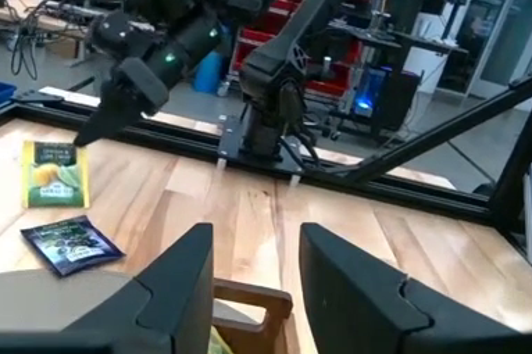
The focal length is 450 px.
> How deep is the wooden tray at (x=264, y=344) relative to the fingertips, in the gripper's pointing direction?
5.8 inches.
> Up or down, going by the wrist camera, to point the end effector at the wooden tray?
Down.
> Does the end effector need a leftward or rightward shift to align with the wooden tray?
Right.
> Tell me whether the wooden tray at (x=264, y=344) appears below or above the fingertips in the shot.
Below.
